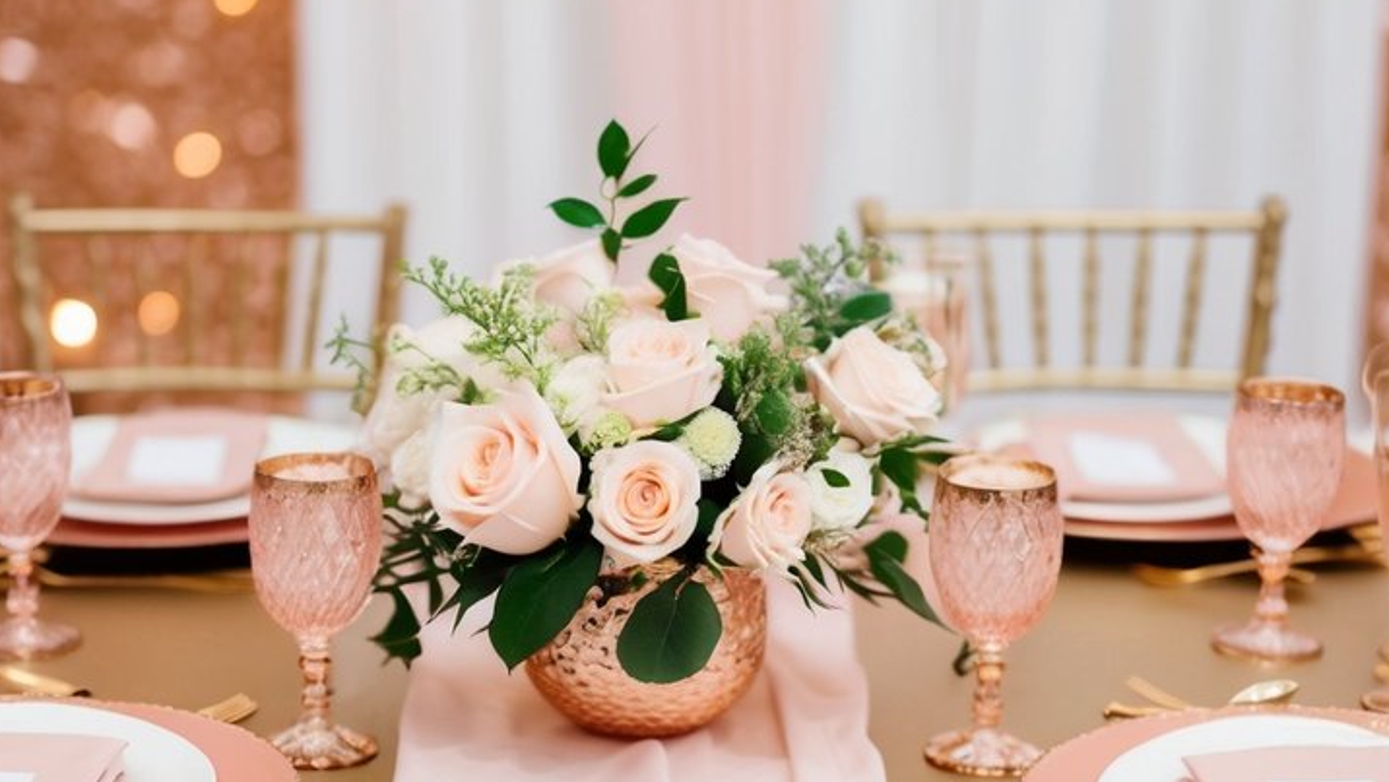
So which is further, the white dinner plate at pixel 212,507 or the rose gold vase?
white dinner plate

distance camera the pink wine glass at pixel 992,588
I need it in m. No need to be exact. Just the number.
2.0

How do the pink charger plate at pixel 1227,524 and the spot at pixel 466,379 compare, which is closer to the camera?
spot at pixel 466,379

